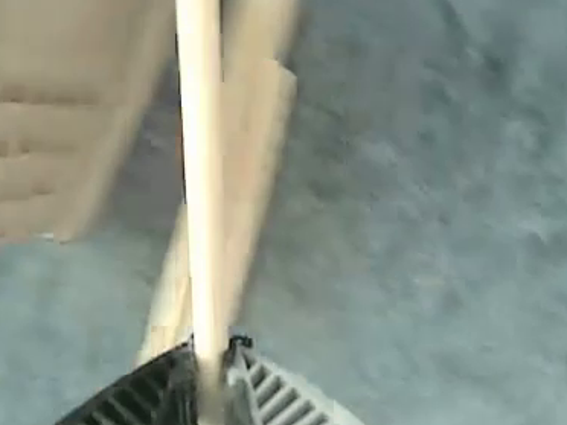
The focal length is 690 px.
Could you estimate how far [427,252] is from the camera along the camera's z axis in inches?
8.29

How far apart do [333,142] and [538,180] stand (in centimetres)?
5.9

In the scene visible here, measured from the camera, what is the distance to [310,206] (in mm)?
218

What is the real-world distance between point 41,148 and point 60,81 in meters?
0.022

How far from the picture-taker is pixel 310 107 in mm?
213

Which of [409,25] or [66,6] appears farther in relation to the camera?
[409,25]

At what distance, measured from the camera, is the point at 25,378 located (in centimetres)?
25.7

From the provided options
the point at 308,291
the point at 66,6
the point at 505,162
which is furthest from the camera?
the point at 308,291

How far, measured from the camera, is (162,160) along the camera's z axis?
22.9cm

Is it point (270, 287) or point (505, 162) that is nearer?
point (505, 162)

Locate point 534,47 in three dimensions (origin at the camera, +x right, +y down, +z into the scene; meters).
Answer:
(0.067, -0.044, 0.195)

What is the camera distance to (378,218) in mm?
213

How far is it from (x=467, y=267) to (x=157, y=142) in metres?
0.105

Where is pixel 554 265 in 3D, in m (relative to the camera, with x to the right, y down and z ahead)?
(0.076, 0.015, 0.202)

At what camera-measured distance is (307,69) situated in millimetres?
212

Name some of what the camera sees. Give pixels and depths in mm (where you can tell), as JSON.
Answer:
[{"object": "grey carpet", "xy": [499, 192], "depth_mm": 203}, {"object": "slender wooden chopstick", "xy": [195, 69]}]

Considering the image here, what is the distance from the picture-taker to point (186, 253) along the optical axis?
0.753 ft

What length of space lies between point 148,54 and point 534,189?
12.4 centimetres
